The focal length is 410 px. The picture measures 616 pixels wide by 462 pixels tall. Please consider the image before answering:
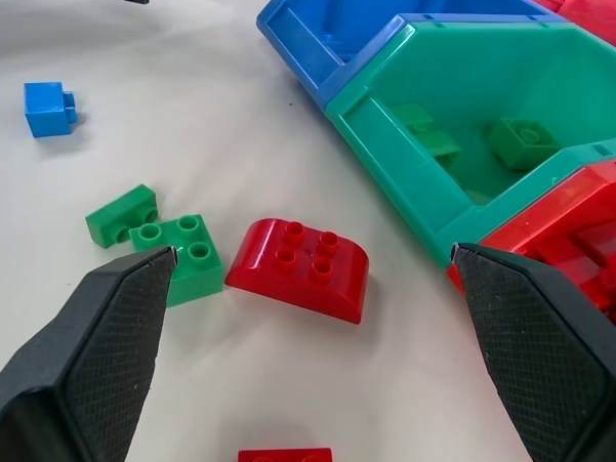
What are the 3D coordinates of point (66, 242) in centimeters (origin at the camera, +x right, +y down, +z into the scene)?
(-11.3, 0.5, 18.5)

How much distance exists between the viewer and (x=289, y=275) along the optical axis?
171 millimetres

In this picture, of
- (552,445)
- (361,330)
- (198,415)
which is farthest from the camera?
(361,330)

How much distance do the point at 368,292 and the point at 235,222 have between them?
0.251ft

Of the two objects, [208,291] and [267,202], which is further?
[267,202]

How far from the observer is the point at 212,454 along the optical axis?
136mm

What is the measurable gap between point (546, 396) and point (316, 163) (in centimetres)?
20.3

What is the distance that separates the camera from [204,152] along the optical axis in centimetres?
24.7

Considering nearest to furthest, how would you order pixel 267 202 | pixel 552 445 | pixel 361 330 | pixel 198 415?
pixel 552 445 < pixel 198 415 < pixel 361 330 < pixel 267 202

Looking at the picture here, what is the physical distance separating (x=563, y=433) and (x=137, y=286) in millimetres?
79

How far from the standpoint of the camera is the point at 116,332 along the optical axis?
6.8cm

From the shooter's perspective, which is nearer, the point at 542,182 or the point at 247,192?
the point at 542,182

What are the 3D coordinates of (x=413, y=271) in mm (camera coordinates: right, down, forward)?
(53, 21, 207)

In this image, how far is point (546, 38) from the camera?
25.8 centimetres

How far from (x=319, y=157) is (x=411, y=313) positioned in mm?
119

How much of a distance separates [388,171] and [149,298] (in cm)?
15.0

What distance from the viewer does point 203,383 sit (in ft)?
0.50

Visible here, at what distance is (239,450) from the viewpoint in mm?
138

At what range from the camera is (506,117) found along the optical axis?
290 mm

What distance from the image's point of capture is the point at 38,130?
22.2 centimetres

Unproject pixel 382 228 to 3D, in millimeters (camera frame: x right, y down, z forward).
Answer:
(41, -1, 223)

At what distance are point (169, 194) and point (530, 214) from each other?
0.17 meters

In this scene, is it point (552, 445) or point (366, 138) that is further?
point (366, 138)
